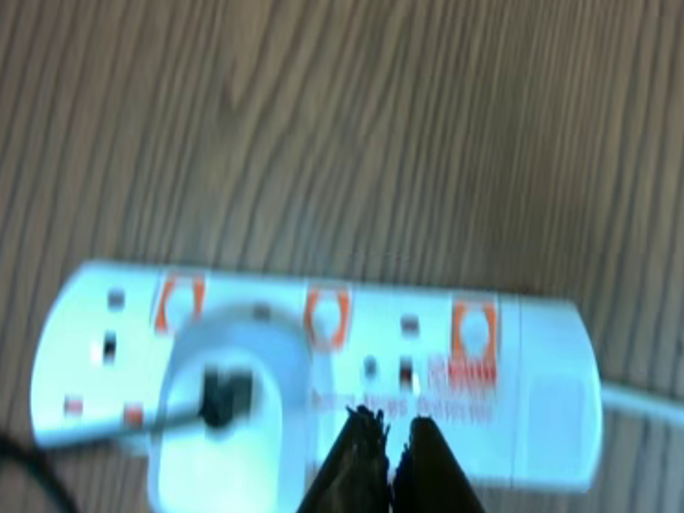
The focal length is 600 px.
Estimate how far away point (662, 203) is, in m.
0.252
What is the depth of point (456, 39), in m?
0.261
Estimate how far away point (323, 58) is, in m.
0.261
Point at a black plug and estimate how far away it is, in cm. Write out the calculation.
Position in the image: (229, 388)
Endpoints: (225, 427), (228, 374)
Size in pixels = sqrt((228 - 225)^2 + (427 - 374)^2) = 53 px
Actual size ≈ 1.7 cm
Depth = focal length * actual size / size in pixels = 600 * 1.7 / 53 = 19.2 cm
